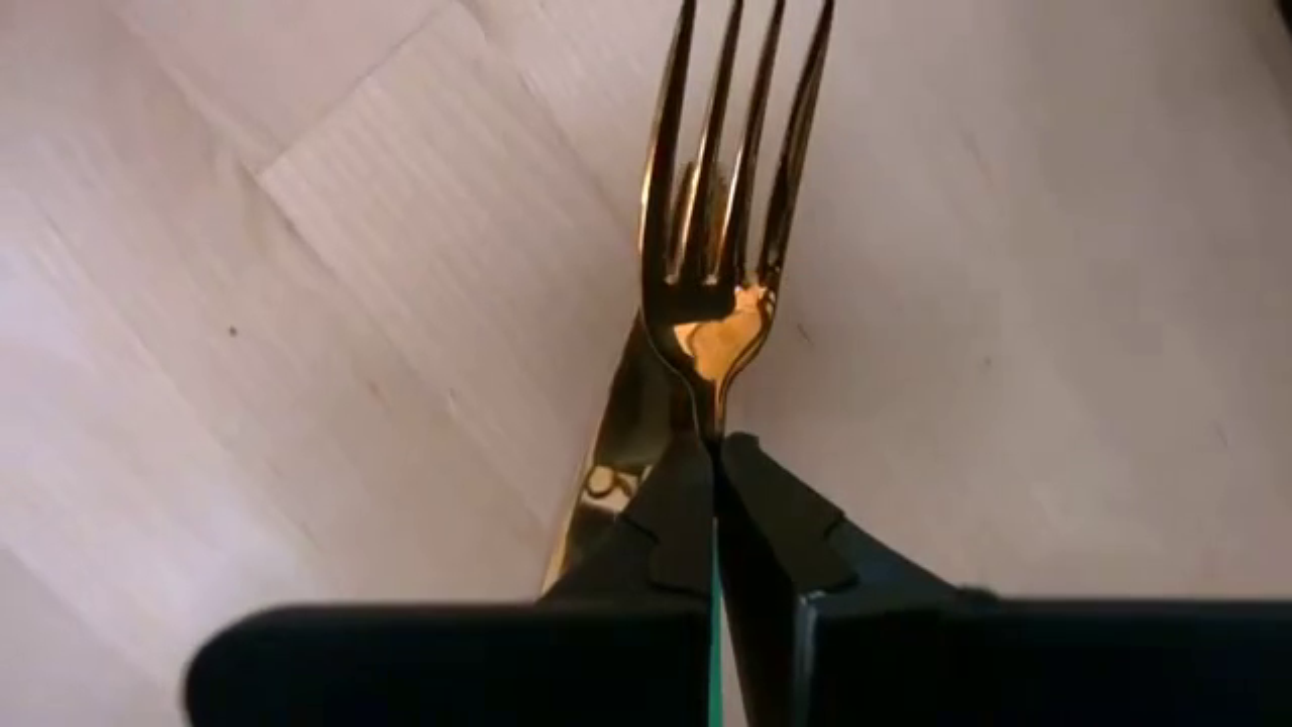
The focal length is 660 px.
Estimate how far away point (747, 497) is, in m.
0.08
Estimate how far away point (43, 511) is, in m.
0.13
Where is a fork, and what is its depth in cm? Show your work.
Location: (707, 299)
Edge pixels: (642, 197), (789, 226)
Size in pixels = sqrt((789 - 642)^2 + (226 - 197)^2) = 150 px
Real size ≈ 2.5 cm
Depth = focal length * real size / size in pixels = 660 * 2.5 / 150 = 11.0 cm
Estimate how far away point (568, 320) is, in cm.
11.6
